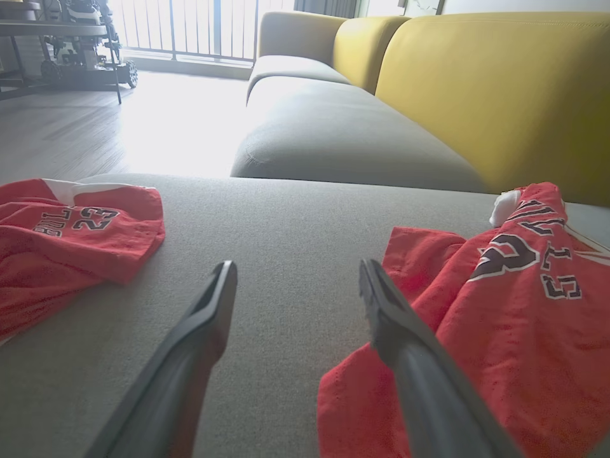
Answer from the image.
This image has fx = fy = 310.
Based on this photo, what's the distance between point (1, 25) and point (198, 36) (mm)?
2016 millimeters

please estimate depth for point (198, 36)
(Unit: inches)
122.5 inches

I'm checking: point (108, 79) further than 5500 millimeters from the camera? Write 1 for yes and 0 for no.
0

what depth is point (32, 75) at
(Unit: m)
2.176 meters

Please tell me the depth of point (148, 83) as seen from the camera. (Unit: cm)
255.0 centimeters

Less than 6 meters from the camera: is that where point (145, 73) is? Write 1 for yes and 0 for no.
1

